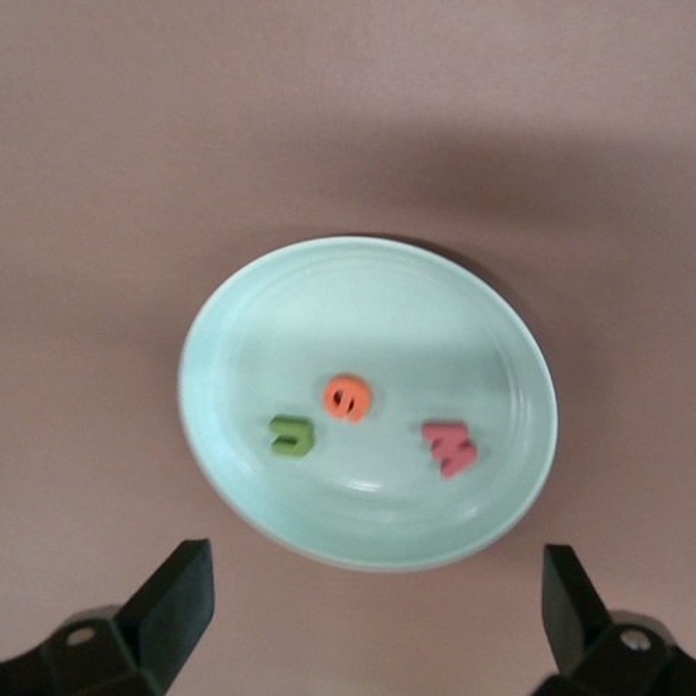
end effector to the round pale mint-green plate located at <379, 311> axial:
131 mm
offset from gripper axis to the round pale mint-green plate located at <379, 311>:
left by 9 mm and up by 65 mm
